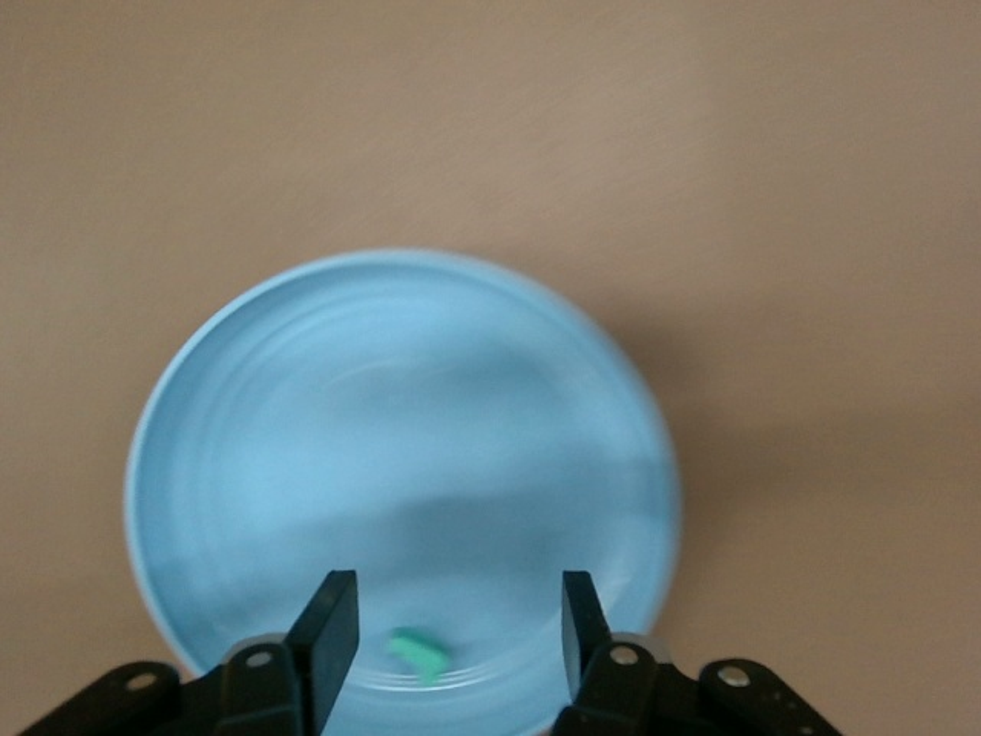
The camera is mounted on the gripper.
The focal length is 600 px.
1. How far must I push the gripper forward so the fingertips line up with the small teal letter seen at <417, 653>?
approximately 2.8 inches
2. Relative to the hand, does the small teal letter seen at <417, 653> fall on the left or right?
left
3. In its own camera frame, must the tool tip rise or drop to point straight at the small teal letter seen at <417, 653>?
down
